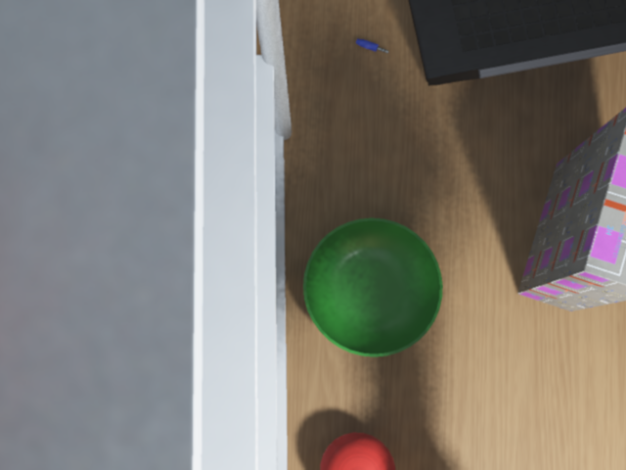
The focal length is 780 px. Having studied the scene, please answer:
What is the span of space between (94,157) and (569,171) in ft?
2.234

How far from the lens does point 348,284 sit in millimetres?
860

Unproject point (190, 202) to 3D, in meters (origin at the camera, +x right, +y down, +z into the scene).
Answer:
(-0.034, -0.009, 0.212)

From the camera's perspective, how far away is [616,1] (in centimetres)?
90.2

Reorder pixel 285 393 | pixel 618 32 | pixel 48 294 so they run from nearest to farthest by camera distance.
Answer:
pixel 48 294 < pixel 285 393 < pixel 618 32

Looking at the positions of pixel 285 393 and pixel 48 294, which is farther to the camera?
pixel 285 393

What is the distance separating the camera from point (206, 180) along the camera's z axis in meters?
0.432

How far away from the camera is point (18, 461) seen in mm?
201

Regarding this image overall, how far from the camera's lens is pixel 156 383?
205 mm

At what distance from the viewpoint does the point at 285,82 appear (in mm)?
722

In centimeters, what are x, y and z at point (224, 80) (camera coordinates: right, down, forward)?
(-5.0, -8.7, 44.1)

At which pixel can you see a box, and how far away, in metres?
[611,211], 0.659 metres

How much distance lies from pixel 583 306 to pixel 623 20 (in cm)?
33.8

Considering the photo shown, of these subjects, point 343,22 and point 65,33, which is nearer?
point 65,33

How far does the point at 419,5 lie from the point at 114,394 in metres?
0.783

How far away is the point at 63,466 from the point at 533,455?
0.721 m

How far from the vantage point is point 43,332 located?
0.207 metres

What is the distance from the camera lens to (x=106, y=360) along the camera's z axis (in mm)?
206

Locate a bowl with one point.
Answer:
[373,287]
